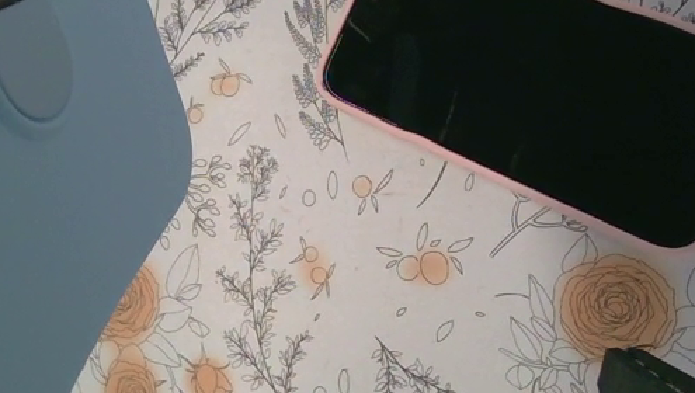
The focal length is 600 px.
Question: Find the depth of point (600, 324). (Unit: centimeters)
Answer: It's roughly 21.9 centimeters from the lens.

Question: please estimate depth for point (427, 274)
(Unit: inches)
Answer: 9.2 inches from the camera.

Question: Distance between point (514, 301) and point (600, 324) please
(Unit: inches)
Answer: It's about 1.2 inches.

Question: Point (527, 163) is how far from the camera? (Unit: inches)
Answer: Approximately 8.5 inches.

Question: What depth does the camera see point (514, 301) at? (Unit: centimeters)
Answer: That's 22.7 centimeters.

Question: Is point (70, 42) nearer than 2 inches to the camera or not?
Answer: no

